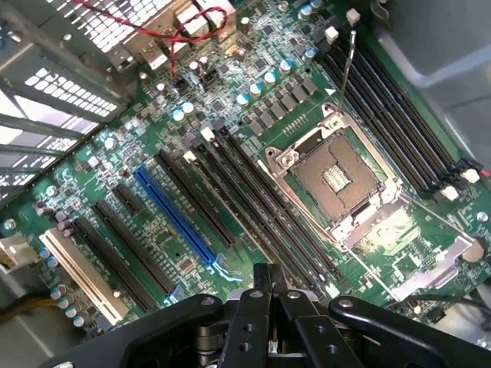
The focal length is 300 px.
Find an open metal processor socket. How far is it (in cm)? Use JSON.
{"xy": [337, 179], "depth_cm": 23.7}
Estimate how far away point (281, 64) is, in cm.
22.5
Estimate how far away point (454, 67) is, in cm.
19.3
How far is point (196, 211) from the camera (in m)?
0.236
